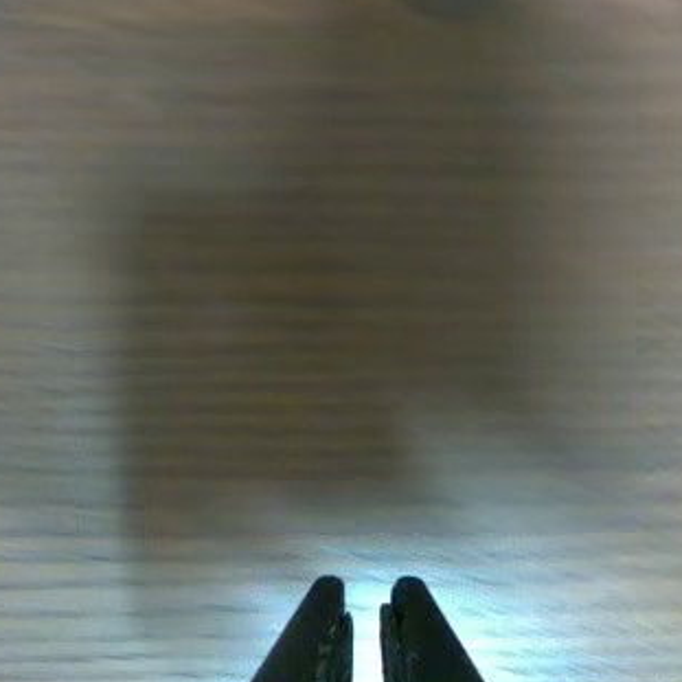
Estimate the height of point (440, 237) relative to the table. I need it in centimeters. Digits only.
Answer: 0.0
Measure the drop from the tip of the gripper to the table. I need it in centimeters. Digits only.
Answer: 2.7
